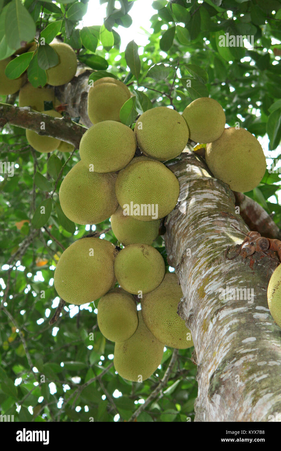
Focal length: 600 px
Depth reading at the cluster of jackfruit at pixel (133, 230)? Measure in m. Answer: About 2.46m.
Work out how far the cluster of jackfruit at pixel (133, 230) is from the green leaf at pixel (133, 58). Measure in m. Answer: About 0.70m.
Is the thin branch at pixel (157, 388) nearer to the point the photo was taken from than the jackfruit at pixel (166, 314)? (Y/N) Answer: N.
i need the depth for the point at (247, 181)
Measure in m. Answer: About 2.53m.
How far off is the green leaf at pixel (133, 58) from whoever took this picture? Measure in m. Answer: About 2.43m.
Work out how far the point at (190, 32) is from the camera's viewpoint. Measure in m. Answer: About 2.85m.
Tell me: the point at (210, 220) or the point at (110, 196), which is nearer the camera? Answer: The point at (210, 220).
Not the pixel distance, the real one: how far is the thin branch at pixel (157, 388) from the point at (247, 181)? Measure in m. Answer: About 1.17m.
